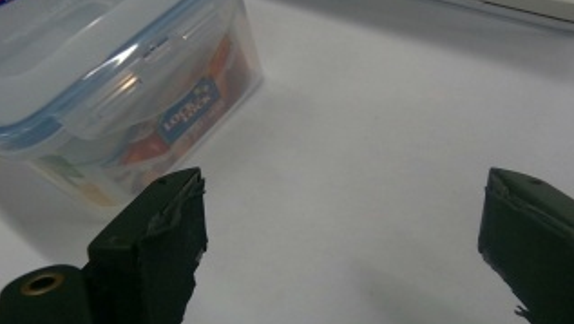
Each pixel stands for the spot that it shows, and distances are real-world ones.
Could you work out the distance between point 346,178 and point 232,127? The 3D distance between point 346,178 and point 232,127 comes to 6.8cm.
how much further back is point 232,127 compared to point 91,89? Relative to the camera, point 232,127 is deeper than point 91,89 by 7.0cm.
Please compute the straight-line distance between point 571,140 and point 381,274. A straight line from point 571,140 to point 381,274 would be 10.5cm long.
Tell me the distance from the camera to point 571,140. Point 571,140 is at a depth of 16.6cm.
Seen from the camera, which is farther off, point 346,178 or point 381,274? Measured from the camera, the farther of point 346,178 and point 381,274 is point 346,178.
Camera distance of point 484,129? The range from the camera to point 484,129 is 17.8cm.
